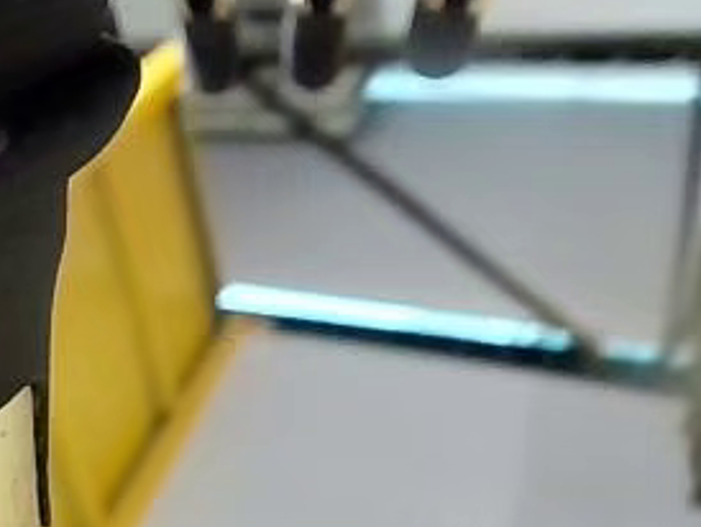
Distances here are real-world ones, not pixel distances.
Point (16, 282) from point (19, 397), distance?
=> 1.5 cm
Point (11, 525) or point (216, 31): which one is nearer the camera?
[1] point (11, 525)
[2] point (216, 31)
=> [1]
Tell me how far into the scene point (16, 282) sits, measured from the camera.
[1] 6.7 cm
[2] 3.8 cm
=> [1]
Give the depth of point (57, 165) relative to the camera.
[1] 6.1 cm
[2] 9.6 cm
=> [1]
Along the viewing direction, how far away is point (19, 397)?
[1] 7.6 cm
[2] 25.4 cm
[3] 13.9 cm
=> [1]
